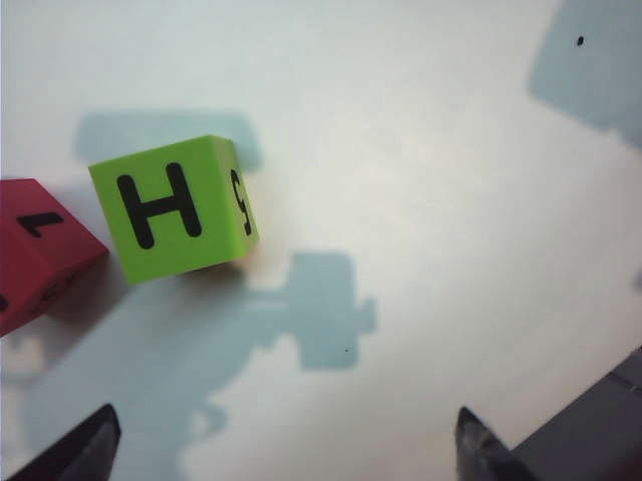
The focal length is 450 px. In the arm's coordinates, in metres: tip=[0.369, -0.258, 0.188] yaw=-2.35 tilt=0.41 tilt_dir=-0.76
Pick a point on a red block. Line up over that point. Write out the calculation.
Red block: at (47, 248)
Spot straight below the gripper: (313, 286)
Gap right in the picture ≈ -0.112 m
Gap up in the picture ≈ 0.023 m
Picture right, in the arm's axes = (cos(yaw), sin(yaw)) = (cos(-2.35), sin(-2.35)) = (-0.703, -0.711)
Picture up, in the arm's axes = (-sin(yaw), cos(yaw)) = (0.711, -0.703)
Move = gap right · picture right + gap up · picture up = -0.112 · (-0.703, -0.711) + 0.023 · (0.711, -0.703) = (0.095, 0.063) m
New position = tip + move = (0.369, -0.258) + (0.095, 0.063) = (0.464, -0.195) m
Length of the move = √(0.095² + 0.063²) = 0.114 m
Lined up before the move (within 0.02 m)? 0.114 ≥ 0.02, so no
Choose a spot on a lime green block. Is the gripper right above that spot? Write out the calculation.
Lime green block: at (175, 202)
Spot straight below the gripper: (313, 286)
Gap right in the picture ≈ -0.055 m
Gap up in the picture ≈ 0.044 m
Picture right, in the arm's axes = (cos(yaw), sin(yaw)) = (cos(-2.35), sin(-2.35)) = (-0.703, -0.711)
Picture up, in the arm's axes = (-sin(yaw), cos(yaw)) = (0.711, -0.703)
Move = gap right · picture right + gap up · picture up = -0.055 · (-0.703, -0.711) + 0.044 · (0.711, -0.703) = (0.070, 0.008) m
New position = tip + move = (0.369, -0.258) + (0.070, 0.008) = (0.439, -0.250) m
Length of the move = √(0.070² + 0.008²) = 0.070 m
Lined up (within 0.02 m)? 0.070 ≥ 0.02, so no
